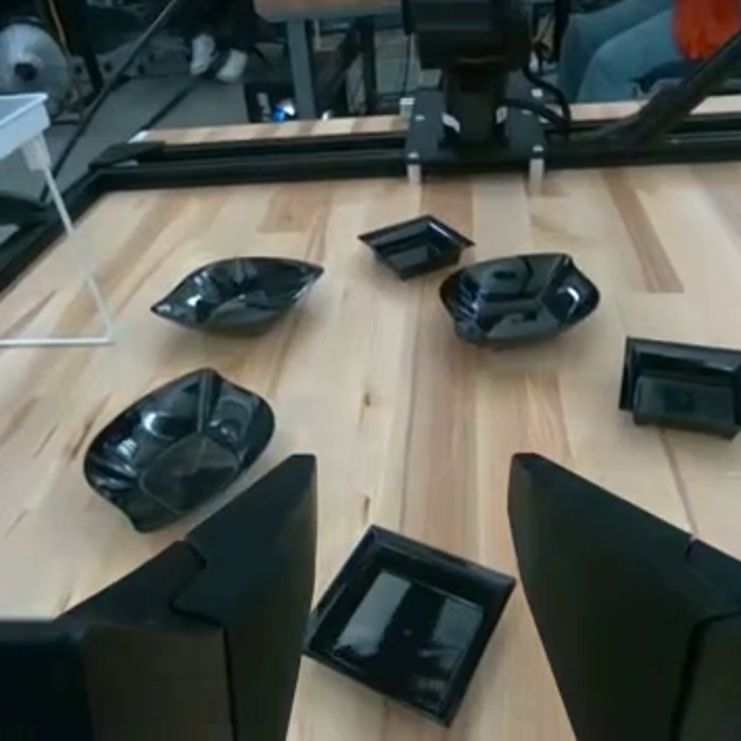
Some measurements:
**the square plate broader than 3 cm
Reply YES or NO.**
YES

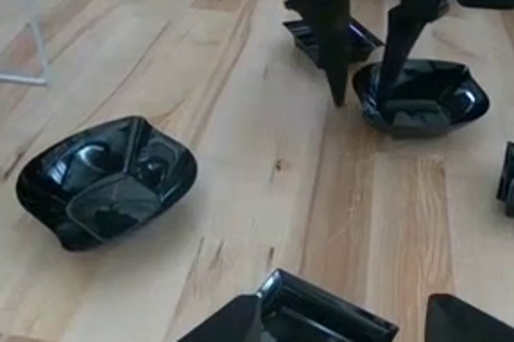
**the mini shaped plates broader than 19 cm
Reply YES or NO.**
NO

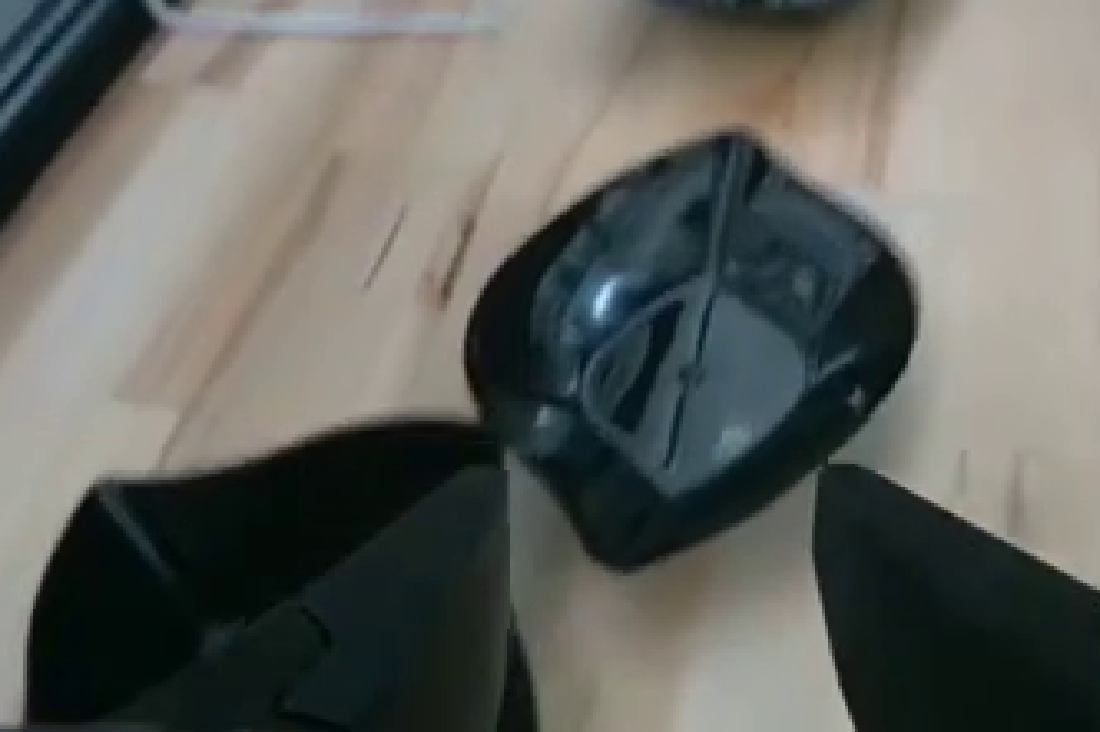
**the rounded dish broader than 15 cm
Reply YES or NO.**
NO

